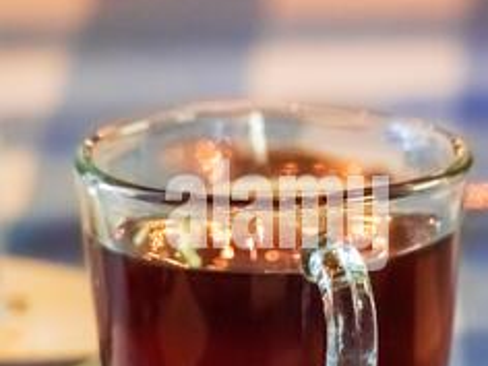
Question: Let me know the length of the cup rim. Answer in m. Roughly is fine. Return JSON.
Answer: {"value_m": 0.09}

